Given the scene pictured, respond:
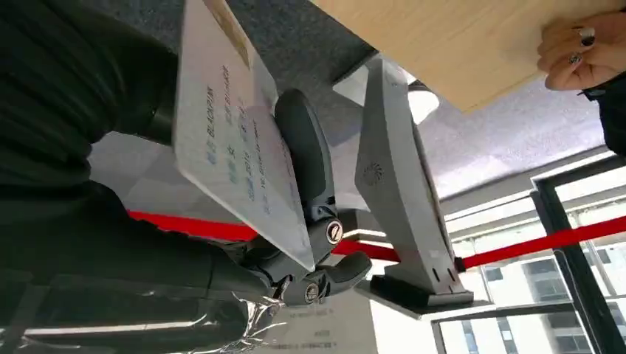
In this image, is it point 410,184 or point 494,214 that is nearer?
point 410,184

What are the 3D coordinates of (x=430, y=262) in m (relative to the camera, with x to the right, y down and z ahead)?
(0.400, 0.285, 1.095)

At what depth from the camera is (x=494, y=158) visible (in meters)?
2.677

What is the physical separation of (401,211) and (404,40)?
885 mm

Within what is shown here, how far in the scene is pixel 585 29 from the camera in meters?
0.352

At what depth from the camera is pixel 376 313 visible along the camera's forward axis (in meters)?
3.164

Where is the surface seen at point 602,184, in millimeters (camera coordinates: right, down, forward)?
(2746, 52, 3010)

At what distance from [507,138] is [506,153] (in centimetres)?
29.2

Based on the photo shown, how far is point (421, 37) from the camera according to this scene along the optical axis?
1.168 ft

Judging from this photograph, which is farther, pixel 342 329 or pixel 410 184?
pixel 342 329

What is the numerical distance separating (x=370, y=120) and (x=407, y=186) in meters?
0.338

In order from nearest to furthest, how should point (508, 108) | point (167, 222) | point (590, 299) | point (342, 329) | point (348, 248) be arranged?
point (167, 222) → point (348, 248) → point (508, 108) → point (590, 299) → point (342, 329)

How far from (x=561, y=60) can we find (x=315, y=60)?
117.3cm

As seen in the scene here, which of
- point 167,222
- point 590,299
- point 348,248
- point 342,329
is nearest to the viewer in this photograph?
point 167,222

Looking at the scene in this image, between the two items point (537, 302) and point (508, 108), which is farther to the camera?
point (537, 302)

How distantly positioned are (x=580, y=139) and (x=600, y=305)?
1.375m

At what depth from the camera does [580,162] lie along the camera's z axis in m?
2.814

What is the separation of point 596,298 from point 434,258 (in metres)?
2.533

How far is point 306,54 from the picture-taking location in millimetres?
1405

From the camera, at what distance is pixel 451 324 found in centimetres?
378.9

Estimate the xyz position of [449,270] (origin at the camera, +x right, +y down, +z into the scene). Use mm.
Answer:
(492, 331, 1154)

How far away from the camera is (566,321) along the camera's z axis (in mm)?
3004

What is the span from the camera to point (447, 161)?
8.569 ft
